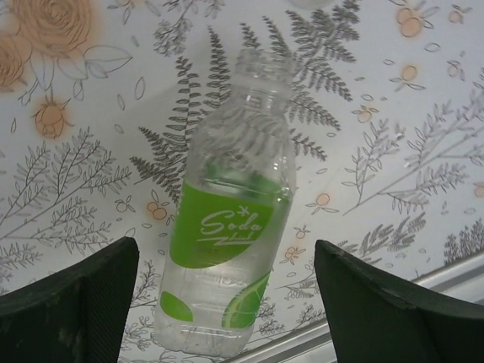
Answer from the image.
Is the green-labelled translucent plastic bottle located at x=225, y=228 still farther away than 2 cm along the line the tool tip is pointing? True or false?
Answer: false
